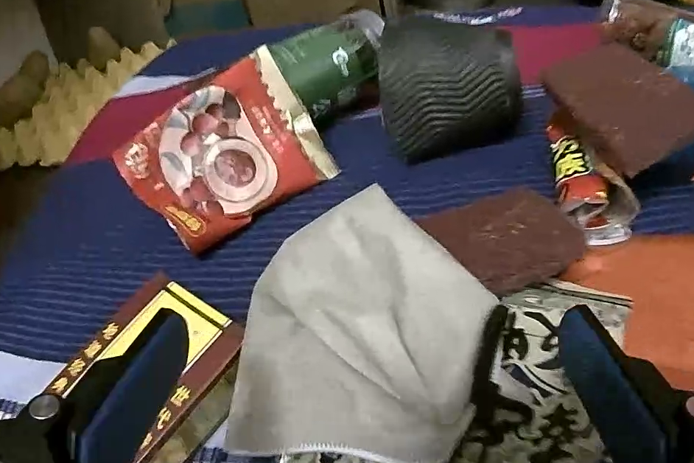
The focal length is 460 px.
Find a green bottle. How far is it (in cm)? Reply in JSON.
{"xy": [327, 67], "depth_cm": 26.3}
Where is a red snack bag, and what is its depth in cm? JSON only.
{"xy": [216, 166], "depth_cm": 22.2}
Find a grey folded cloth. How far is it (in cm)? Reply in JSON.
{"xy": [364, 336], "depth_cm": 12.5}
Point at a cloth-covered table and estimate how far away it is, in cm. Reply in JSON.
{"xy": [239, 233], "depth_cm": 22.3}
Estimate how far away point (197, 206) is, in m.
0.22
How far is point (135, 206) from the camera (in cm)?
24.9
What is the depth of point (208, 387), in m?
0.14
